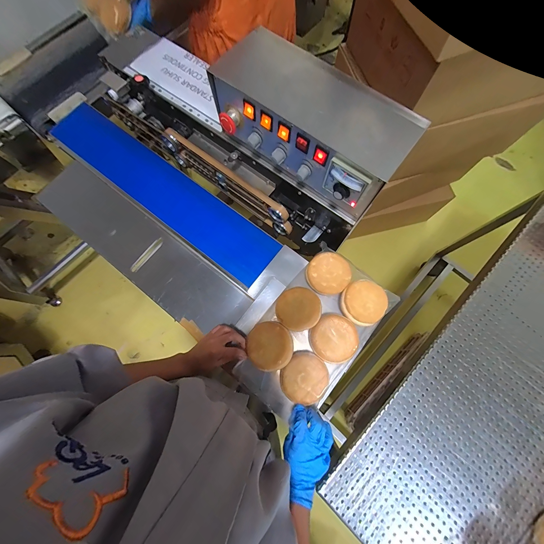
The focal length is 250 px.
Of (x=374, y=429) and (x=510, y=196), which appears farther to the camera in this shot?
(x=510, y=196)

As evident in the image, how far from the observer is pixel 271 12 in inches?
27.25

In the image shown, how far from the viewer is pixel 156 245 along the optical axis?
2.104 ft

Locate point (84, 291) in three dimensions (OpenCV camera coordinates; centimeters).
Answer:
(-109.2, 11.2, 146.1)

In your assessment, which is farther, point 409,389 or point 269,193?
point 269,193

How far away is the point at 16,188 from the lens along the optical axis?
1.000 metres

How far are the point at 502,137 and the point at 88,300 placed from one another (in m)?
2.089

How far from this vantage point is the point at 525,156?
158.1 cm

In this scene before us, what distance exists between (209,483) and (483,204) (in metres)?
2.089

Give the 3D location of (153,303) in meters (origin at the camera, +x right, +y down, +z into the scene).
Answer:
(-0.704, 0.187, 1.485)

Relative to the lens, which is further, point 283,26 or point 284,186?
point 283,26

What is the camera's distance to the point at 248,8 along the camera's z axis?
647 millimetres

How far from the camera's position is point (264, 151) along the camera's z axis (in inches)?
19.43

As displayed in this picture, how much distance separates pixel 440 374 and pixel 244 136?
60.7cm

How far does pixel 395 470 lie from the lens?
454 mm

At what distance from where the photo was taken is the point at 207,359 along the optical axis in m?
0.503

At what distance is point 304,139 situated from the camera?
0.408 meters

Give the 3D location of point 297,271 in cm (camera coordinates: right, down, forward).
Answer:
(6.1, 0.0, 61.3)

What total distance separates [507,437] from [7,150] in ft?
5.337

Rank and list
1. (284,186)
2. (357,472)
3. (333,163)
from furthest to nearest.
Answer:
(284,186) > (357,472) > (333,163)

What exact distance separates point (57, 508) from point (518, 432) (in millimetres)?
682

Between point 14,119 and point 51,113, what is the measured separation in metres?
0.125

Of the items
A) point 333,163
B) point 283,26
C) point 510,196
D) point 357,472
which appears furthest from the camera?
point 510,196
